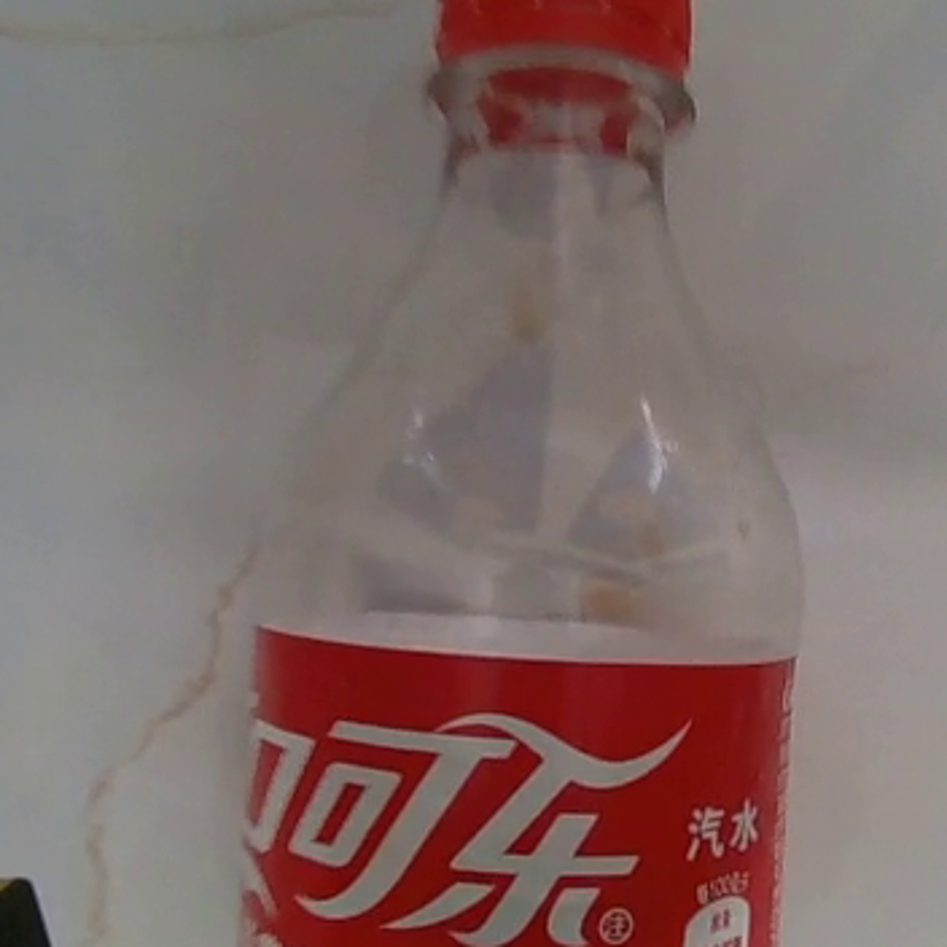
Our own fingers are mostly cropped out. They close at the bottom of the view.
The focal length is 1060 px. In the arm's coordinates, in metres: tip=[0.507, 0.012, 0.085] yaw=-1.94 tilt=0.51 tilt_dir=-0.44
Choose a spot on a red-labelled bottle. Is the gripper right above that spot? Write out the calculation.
Red-labelled bottle: pixel (515, 918)
Going straight down, the gripper lands at: (559, 925)
Gap right in the picture ≈ -0.004 m
Gap up in the picture ≈ 0.000 m
Picture right, in the arm's axes = (cos(yaw), sin(yaw)) = (cos(-1.94), sin(-1.94)) = (-0.361, -0.933)
Picture up, in the arm's axes = (-sin(yaw), cos(yaw)) = (0.933, -0.361)
Move = gap right × picture right + gap up × picture up = -0.004 × (-0.361, -0.933) + 0.000 × (0.933, -0.361) = (0.001, 0.004) m
New position = tip + move = (0.507, 0.012) + (0.001, 0.004) = (0.508, 0.016) m
Length of the move = √(0.001² + 0.004²) = 0.004 m
Lined up (within 0.02 m)? 0.004 < 0.02, so yes
